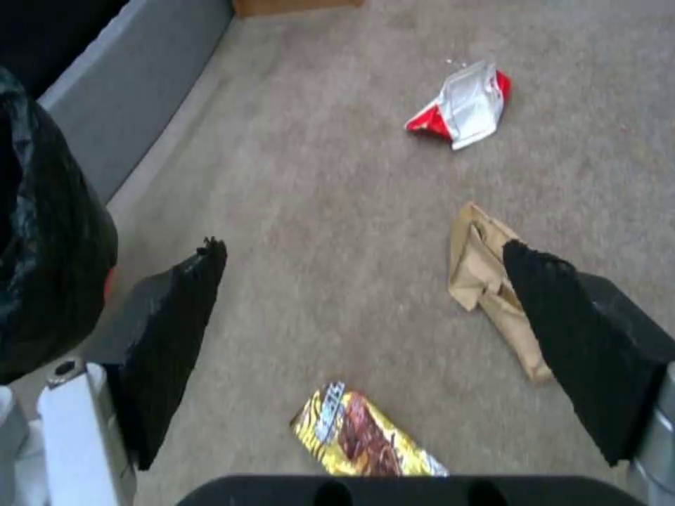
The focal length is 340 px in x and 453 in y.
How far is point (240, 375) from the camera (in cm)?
46.0
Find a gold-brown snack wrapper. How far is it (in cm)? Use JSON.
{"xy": [359, 435], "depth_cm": 37.0}
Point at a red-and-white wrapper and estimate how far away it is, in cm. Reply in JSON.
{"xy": [463, 106], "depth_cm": 50.3}
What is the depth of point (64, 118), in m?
0.671
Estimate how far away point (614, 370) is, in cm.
7.9
